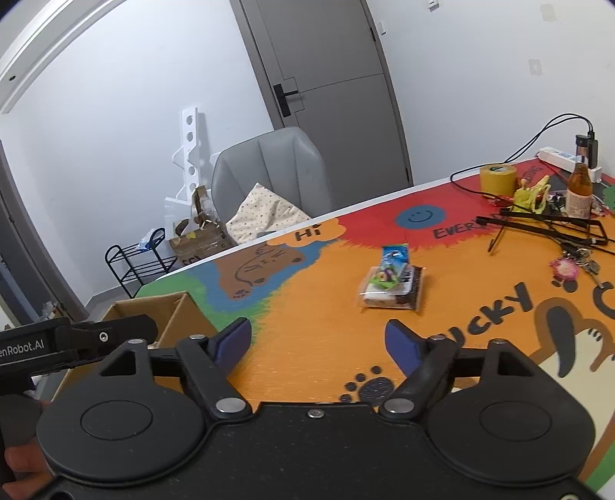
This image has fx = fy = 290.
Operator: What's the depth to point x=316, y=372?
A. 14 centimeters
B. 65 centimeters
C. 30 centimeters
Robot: C
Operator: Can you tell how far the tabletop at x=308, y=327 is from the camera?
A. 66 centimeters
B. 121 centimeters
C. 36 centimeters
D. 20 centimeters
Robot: C
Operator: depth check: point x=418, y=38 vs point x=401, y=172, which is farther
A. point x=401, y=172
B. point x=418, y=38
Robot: A
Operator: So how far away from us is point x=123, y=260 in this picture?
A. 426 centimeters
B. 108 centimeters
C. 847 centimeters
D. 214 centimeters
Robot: D
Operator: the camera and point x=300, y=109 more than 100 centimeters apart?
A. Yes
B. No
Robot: A
